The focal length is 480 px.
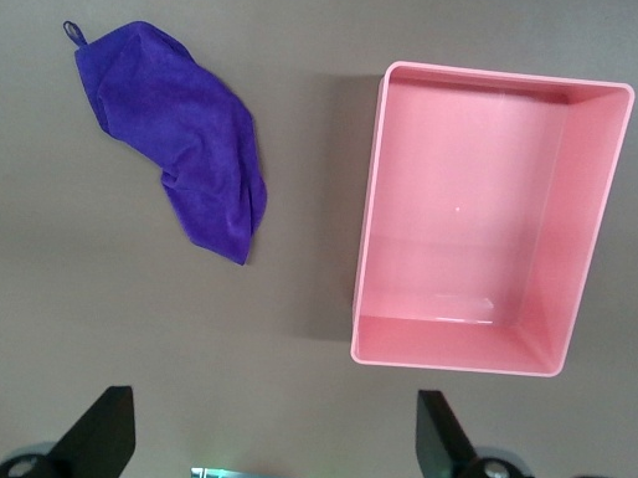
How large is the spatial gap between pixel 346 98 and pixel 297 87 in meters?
0.06

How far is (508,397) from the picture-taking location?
2.217 feet

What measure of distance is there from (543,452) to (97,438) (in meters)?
0.74

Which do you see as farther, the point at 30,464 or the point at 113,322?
the point at 113,322

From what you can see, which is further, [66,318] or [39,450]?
[39,450]

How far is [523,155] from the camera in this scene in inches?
22.43

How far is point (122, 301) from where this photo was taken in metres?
0.62

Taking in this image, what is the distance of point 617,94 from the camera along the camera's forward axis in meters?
0.47

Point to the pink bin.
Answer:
[369,224]

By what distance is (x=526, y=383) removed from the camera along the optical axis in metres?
0.67

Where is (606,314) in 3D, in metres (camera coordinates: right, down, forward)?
(0.379, 0.100, 0.637)

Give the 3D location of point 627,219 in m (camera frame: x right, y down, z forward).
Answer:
(0.383, -0.025, 0.597)

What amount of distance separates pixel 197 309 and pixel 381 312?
0.786 ft

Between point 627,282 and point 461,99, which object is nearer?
point 461,99

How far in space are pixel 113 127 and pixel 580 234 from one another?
1.710 feet

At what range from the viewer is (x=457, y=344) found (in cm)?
58.7

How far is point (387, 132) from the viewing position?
0.56 meters

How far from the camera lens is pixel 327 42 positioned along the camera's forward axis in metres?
0.53
